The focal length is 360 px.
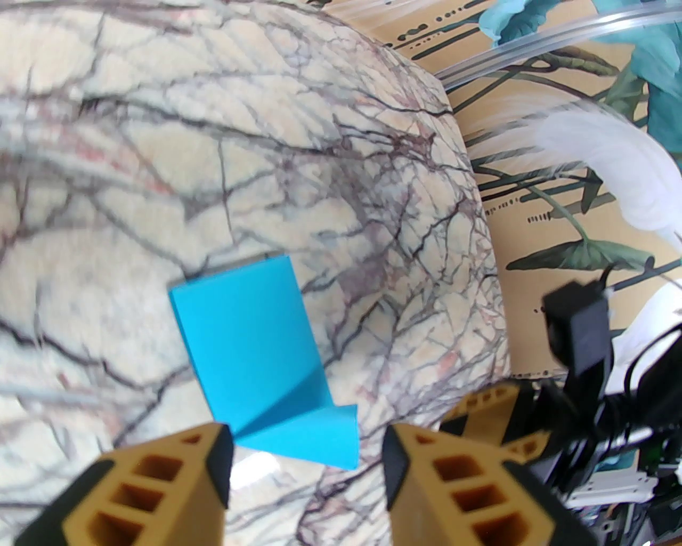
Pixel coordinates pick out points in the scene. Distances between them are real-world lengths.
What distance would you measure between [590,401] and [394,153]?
0.353 m

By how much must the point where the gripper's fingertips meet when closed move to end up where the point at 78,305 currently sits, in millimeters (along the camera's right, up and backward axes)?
(-119, 23, -68)

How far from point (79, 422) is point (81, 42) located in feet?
0.805

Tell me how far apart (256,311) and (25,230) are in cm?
16.0

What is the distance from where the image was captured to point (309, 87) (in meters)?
0.329

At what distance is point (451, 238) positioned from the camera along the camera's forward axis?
488 mm

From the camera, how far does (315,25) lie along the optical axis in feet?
1.195

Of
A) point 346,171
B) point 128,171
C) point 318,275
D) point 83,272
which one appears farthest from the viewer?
point 346,171

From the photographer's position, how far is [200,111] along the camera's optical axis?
0.774ft

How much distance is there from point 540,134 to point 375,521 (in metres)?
0.724

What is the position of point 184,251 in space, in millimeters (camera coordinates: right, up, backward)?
(-77, 7, -211)

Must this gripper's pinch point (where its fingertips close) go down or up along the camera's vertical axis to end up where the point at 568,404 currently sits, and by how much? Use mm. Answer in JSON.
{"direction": "down", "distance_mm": 49}

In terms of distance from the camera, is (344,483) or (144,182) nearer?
(144,182)

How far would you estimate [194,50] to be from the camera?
0.238m

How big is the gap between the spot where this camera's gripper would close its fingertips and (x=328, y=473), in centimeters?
20.8

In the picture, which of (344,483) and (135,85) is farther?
(344,483)

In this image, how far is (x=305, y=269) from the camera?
11.01 inches

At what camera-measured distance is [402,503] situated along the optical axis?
0.229 ft

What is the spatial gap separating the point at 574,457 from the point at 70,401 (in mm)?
288

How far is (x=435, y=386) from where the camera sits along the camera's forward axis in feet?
1.279

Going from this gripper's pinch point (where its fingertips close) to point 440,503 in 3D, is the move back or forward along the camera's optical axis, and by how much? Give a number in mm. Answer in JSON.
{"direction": "back", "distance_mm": 40}

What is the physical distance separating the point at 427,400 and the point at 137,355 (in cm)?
32.3

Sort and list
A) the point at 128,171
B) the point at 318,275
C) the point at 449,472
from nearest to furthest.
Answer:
the point at 449,472, the point at 128,171, the point at 318,275

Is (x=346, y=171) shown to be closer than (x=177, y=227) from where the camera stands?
No

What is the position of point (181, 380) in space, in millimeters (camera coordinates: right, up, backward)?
(-76, -70, -194)

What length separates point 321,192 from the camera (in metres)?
0.308

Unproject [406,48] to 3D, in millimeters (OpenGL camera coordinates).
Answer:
(182, 400, -555)
